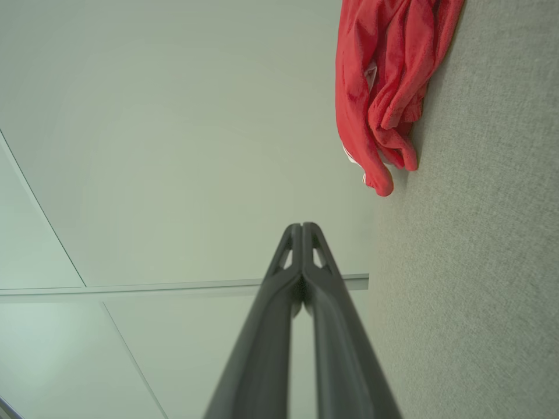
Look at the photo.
<question>Is the spot at (519, 315) nearer to the camera than the spot at (205, 109), or the other way round?
(A) the spot at (519, 315)
(B) the spot at (205, 109)</question>
<answer>A</answer>
<question>Would you say the spot at (483, 305) is behind the spot at (319, 109), depth-wise, from the camera's view?
(A) Yes
(B) No</question>
<answer>B</answer>
<question>Which is at a greater distance from the camera, the spot at (265, 256) or the spot at (502, 319)?
(A) the spot at (502, 319)
(B) the spot at (265, 256)</question>
<answer>B</answer>
